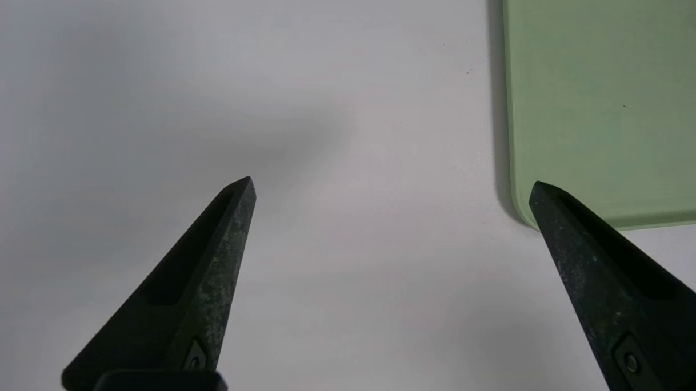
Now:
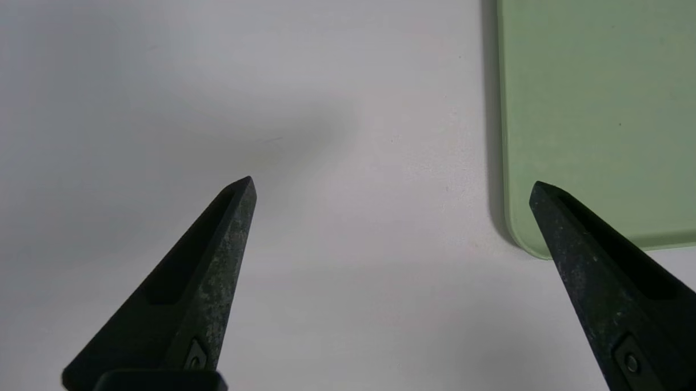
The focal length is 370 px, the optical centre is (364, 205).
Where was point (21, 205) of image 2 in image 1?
[55, 182]
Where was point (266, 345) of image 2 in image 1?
[280, 317]
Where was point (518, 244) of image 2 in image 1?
[525, 221]
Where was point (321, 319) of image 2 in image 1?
[333, 294]
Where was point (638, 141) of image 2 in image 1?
[642, 121]
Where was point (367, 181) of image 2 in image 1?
[378, 160]
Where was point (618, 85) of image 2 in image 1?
[622, 67]
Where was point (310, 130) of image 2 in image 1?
[323, 111]
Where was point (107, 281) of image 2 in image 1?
[131, 254]
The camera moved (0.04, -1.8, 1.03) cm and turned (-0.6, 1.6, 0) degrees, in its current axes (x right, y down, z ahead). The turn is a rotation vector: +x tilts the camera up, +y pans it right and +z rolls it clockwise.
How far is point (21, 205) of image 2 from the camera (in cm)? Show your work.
Match in image 1: (55, 182)
Lens distortion: small
With the camera's turn undone = (55, 182) rotated by (0.6, -1.6, 0) degrees = (37, 178)
Shift in y = 178 - 205 = -27 px
Pixels from centre = 178 - 205 = -27 px
Depth = (focal length × move down - pixels from centre × move ahead) / shift = (370 × (-1.8) - (-27) × 1.03) / (-27) = (-666 - (-27.81)) / (-27) = -638.19 / (-27) = 23.6 cm
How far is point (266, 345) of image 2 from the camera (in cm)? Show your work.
Match in image 1: (280, 317)
Lens distortion: small
With the camera's turn undone = (280, 317) rotated by (0.6, -1.6, 0) degrees = (269, 314)
Shift in y = 314 - 345 = -31 px
Pixels from centre = 314 - 205 = 109 px
Depth = (focal length × move down - pixels from centre × move ahead) / shift = (370 × (-1.8) - 109 × 1.03) / (-31) = (-666 - 112.27) / (-31) = -778.27 / (-31) = 25.1 cm
